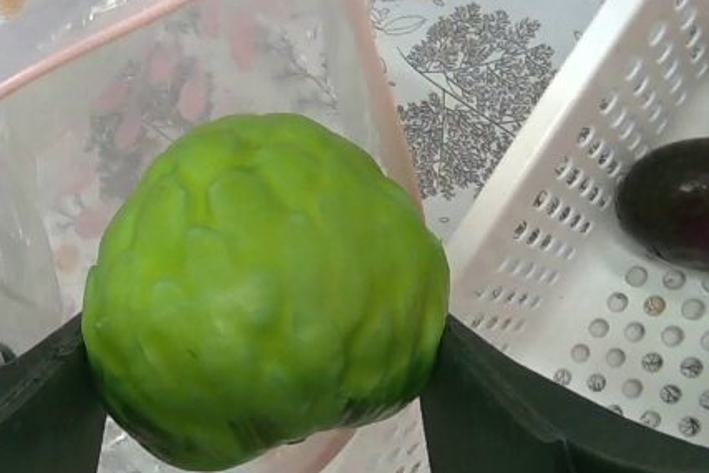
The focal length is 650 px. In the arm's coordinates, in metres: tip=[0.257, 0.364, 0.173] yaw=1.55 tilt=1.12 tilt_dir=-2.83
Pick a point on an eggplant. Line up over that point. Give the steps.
Eggplant: pixel (708, 203)
Going straight down, the gripper lands at: (472, 328)
Offset right in the picture ≈ 0.087 m
Offset up in the picture ≈ 0.037 m
Picture right, in the arm's axes = (cos(yaw), sin(yaw)) = (cos(1.55), sin(1.55)) = (0.021, 1.000)
Picture up, in the arm's axes = (-sin(yaw), cos(yaw)) = (-1.000, 0.021)
Move = offset right * picture right + offset up * picture up = 0.087 * (0.021, 1.000) + 0.037 * (-1.000, 0.021) = (-0.035, 0.088) m
Goal = tip + move = (0.257, 0.364) + (-0.035, 0.088) = (0.222, 0.452) m
Length of the move = sqrt((-0.035)^2 + 0.088^2) = 0.095 m
Already lined up (within 0.02 m)? 0.095 >= 0.02, so no
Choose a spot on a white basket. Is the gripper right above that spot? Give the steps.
White basket: pixel (660, 341)
Going straight down, the gripper lands at: (472, 328)
Offset right in the picture ≈ 0.069 m
Offset up in the picture ≈ -0.005 m
Picture right, in the arm's axes = (cos(yaw), sin(yaw)) = (cos(1.55), sin(1.55)) = (0.021, 1.000)
Picture up, in the arm's axes = (-sin(yaw), cos(yaw)) = (-1.000, 0.021)
Move = offset right * picture right + offset up * picture up = 0.069 * (0.021, 1.000) + (-0.005) * (-1.000, 0.021) = (0.006, 0.069) m
Goal = tip + move = (0.257, 0.364) + (0.006, 0.069) = (0.263, 0.433) m
Length of the move = sqrt(0.006^2 + 0.069^2) = 0.069 m
Lined up (within 0.02 m)? 0.069 >= 0.02, so no
